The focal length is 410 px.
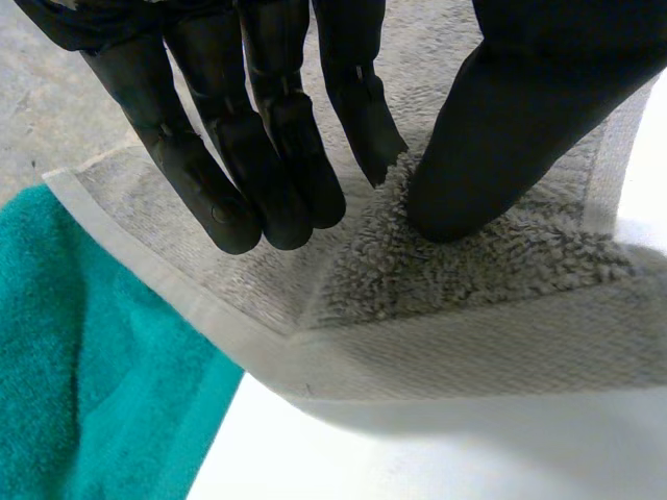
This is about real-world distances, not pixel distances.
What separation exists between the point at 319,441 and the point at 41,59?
561mm

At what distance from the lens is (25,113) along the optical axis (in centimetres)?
48.5

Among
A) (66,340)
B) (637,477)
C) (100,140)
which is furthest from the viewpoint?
(100,140)

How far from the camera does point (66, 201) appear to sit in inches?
11.09

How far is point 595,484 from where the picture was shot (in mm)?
109

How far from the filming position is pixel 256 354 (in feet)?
0.590

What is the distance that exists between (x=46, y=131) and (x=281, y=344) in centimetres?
49.2

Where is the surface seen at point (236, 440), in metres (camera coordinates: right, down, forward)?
(-0.039, 0.075, 0.162)

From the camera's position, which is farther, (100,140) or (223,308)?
(100,140)

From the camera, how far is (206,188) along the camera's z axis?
0.380 feet

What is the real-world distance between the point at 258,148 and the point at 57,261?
209mm

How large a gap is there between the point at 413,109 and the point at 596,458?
16.9 centimetres

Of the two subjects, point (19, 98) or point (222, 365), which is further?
point (19, 98)

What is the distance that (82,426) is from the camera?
0.215 metres

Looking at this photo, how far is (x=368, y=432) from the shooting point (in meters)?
0.140

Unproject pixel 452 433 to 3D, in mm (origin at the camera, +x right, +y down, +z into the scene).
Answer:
(37, 57, 128)

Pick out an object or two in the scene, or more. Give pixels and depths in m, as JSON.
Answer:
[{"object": "flat woven hem", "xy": [157, 271], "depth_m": 0.245}]

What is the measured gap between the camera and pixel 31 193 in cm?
27.5
